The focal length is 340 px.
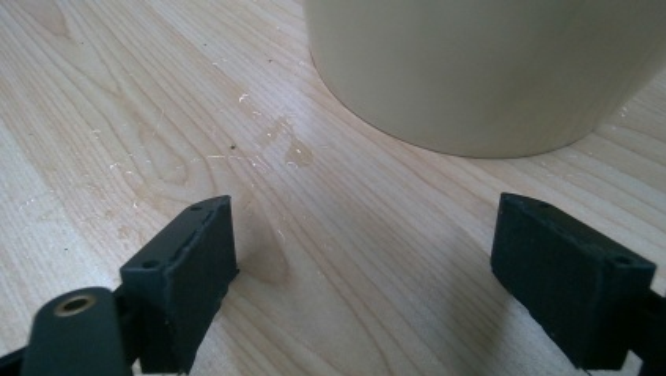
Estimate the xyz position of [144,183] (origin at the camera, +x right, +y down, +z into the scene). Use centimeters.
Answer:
(-6.5, -0.2, 11.7)

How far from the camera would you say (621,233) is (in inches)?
4.18

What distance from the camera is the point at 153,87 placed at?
0.140 metres

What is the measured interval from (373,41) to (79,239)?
10.9 cm

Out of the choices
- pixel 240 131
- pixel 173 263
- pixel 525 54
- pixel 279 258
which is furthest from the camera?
pixel 240 131

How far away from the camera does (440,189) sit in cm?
11.5

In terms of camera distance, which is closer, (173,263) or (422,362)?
(173,263)

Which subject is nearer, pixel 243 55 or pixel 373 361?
pixel 373 361

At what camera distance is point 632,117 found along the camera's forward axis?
129 millimetres

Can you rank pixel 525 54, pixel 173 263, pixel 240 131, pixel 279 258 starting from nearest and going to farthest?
pixel 173 263
pixel 525 54
pixel 279 258
pixel 240 131

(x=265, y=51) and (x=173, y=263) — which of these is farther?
(x=265, y=51)

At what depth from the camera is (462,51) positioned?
0.086m

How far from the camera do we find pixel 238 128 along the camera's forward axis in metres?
0.129

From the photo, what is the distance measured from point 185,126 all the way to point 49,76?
69mm

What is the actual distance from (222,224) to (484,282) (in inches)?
2.96

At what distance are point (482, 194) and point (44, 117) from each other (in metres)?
0.166

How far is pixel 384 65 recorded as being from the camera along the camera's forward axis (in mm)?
102

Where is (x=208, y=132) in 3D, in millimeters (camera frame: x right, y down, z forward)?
(-46, -21, 128)

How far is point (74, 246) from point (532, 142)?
15.1cm

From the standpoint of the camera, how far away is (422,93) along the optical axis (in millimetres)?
103

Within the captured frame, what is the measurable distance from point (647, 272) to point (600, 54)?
0.181 feet

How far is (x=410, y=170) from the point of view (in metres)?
0.119

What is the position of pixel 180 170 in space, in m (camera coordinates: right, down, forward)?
(-0.053, -0.006, 0.119)
